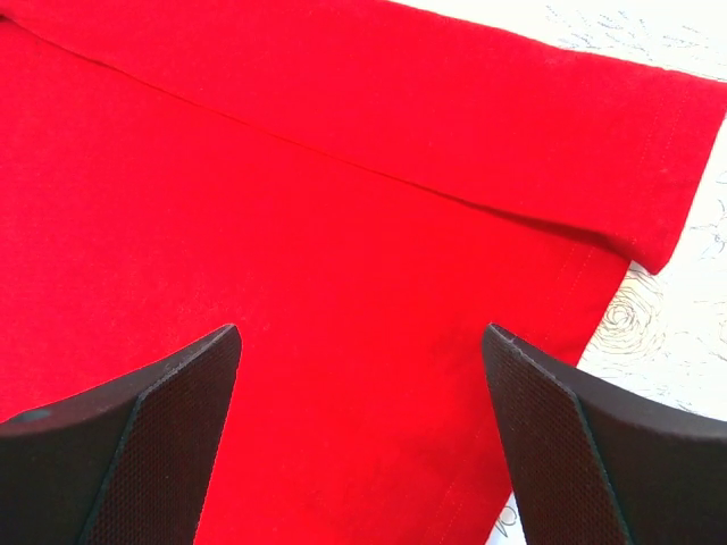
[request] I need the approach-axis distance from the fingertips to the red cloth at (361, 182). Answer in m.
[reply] The red cloth at (361, 182): 0.09 metres.
